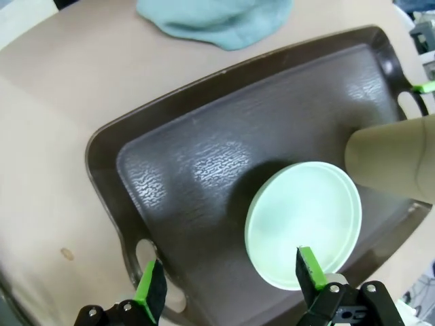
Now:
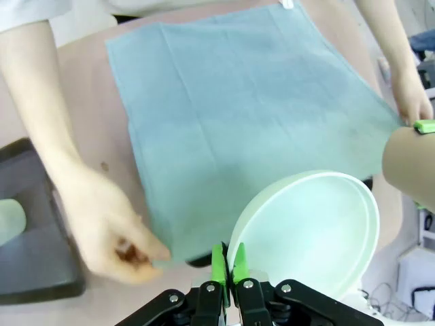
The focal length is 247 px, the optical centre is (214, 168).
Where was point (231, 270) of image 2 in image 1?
on the gripper
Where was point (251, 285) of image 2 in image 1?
on the gripper
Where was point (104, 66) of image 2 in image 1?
[44, 84]
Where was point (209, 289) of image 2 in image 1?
on the gripper
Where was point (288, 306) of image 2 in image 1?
on the gripper
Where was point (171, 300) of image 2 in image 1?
on the gripper
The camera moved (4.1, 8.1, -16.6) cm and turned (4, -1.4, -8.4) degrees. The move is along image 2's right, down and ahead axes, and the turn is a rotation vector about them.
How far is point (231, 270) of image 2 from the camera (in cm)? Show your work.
Same point in image 1: it moves with the camera, so can't triangulate
Depth ≈ 11.9 cm
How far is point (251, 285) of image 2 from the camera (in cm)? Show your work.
Same point in image 1: it moves with the camera, so can't triangulate
Depth ≈ 9.7 cm
